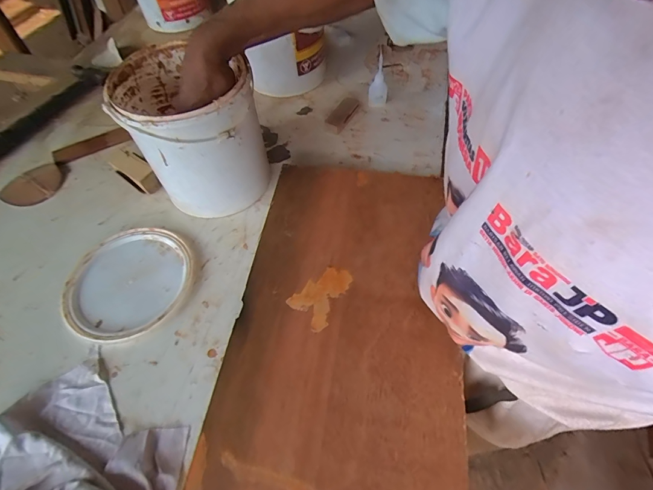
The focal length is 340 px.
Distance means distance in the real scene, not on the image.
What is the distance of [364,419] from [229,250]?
298 mm

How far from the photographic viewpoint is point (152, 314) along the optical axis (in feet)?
1.524

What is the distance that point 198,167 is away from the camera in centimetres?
45.2

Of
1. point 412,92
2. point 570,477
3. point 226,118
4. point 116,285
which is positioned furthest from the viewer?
point 570,477

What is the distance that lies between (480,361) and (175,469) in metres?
0.345

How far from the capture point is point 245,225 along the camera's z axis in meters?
0.535

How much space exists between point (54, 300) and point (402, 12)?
58.1 centimetres

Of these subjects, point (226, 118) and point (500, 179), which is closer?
point (500, 179)

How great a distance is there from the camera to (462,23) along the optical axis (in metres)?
0.263

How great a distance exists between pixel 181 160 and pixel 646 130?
440 mm

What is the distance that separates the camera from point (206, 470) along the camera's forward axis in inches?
13.58

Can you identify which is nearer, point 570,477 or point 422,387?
point 422,387

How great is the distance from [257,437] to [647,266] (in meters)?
0.358

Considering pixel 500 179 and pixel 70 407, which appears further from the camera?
pixel 70 407

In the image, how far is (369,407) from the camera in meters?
0.373

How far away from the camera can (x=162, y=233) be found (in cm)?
52.5

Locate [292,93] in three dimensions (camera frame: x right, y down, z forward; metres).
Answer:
(-0.071, -0.317, 0.711)

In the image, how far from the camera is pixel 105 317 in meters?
0.454

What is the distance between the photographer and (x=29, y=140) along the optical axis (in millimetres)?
667

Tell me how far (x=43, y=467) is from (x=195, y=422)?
155 millimetres

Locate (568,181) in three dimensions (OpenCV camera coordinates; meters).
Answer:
(0.119, -0.031, 0.167)

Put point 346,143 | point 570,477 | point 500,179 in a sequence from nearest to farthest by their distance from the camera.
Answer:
point 500,179 < point 346,143 < point 570,477

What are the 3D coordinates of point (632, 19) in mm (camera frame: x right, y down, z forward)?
(115, -85, 128)
